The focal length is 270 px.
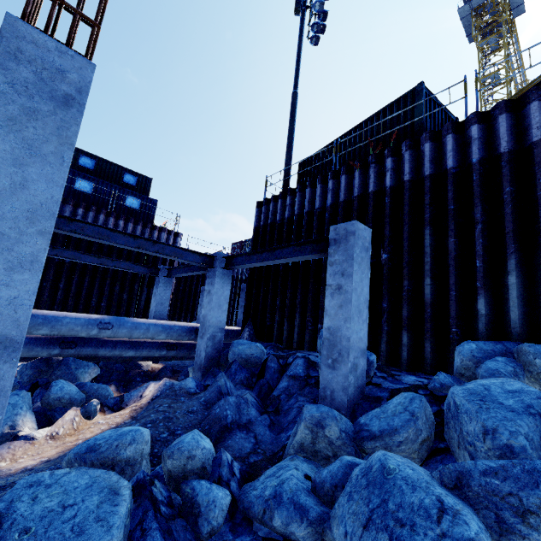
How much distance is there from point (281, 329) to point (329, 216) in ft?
13.9

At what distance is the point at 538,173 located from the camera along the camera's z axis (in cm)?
534

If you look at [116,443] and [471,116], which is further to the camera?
[471,116]

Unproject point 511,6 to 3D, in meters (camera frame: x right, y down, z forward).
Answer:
(28.85, -31.60, 32.97)

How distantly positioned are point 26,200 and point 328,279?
4637 millimetres

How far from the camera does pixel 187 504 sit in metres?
2.92

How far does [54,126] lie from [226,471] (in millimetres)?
4024

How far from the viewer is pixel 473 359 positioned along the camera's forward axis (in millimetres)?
4771

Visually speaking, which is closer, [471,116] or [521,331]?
[521,331]

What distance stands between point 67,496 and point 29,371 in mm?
7901

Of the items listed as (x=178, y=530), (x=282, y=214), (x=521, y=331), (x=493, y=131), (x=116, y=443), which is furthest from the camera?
(x=282, y=214)

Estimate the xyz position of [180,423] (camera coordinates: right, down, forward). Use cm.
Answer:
(-166, 283, 503)

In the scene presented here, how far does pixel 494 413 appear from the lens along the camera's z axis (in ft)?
9.37

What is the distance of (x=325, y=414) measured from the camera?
3.78 meters

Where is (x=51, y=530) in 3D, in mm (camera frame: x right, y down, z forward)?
(-1760, 2091, 2185)

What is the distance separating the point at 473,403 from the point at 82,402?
8.41 m

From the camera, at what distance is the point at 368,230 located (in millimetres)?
5641

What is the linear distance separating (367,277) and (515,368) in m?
2.62

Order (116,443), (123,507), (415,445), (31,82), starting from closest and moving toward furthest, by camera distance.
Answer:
1. (31,82)
2. (123,507)
3. (116,443)
4. (415,445)

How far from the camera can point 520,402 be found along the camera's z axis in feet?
9.69

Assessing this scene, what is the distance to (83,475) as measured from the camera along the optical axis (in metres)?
2.71

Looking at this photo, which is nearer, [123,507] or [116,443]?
[123,507]

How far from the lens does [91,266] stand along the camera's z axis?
14.9 meters
